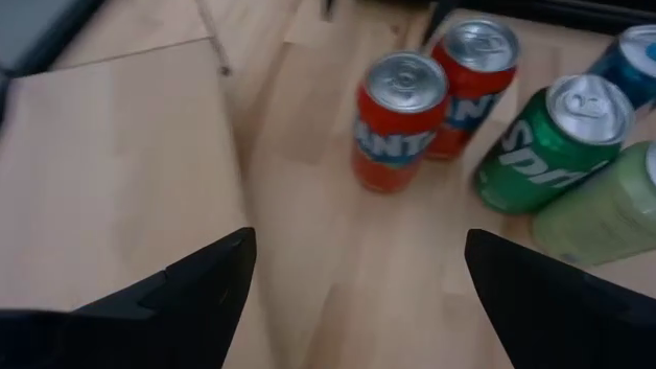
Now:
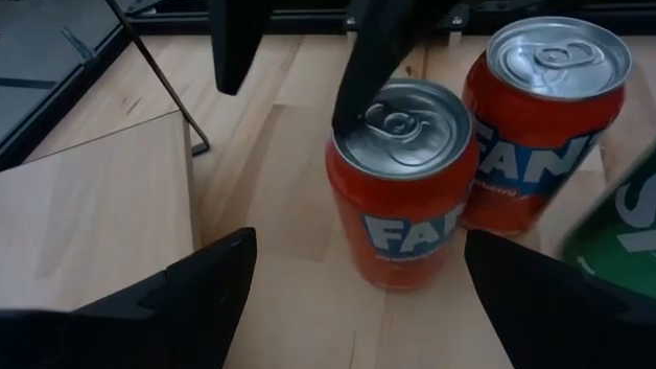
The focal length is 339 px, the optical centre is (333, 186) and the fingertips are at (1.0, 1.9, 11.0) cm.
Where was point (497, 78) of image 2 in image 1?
[448, 53]
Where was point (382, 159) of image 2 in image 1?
[392, 99]
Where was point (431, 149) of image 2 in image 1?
[420, 97]
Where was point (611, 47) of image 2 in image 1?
[512, 41]
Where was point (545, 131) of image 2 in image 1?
[469, 89]
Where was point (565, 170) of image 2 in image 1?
[479, 115]
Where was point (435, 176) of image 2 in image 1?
[420, 114]
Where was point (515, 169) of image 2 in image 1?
[451, 111]
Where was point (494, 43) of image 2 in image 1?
[450, 30]
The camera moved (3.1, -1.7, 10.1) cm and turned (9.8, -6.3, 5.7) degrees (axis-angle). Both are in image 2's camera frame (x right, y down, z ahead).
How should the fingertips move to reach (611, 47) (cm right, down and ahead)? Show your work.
Match in image 1: (512, 41)
Lens distortion: small
With the camera's turn undone = (512, 41) rotated by (-9.8, 6.3, -5.7) degrees = (537, 80)
Shift in x = 537 − 611 = -74 px
Pixels from centre = 537 − 333 = 204 px
Depth = (focal length × move right − pixels from centre × move ahead) / shift = (339 × 3.1 − 204 × 10.1) / (-74) = (1050.9 − 2060.4) / (-74) = -1009.5 / (-74) = 13.6 cm
Right of the camera ≈ 11.3 cm
Down from the camera ≈ -5.7 cm
From the fingertips = (right, down, depth) − fingertips = (11.3, -5.7, 13.6) − (1.0, 1.9, 11.0) = (10.3, -7.6, 2.6) cm
Between the fingers? no
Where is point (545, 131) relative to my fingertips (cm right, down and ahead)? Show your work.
Match in image 1: (469, 89)
Lens distortion: small
With the camera's turn undone = (469, 89) rotated by (-9.8, 6.3, -5.7) degrees = (500, 131)
Shift in x = 500 − 545 = -45 px
Pixels from centre = 500 − 333 = 167 px
Depth = (focal length × move right − pixels from centre × move ahead) / shift = (339 × 3.1 − 167 × 10.1) / (-45) = (1050.9 − 1686.7) / (-45) = -635.8 / (-45) = 14.1 cm
Right of the camera ≈ 8.9 cm
Down from the camera ≈ -2.4 cm
From the fingertips = (right, down, depth) − fingertips = (8.9, -2.4, 14.1) − (1.0, 1.9, 11.0) = (7.9, -4.3, 3.1) cm
Between the fingers? no
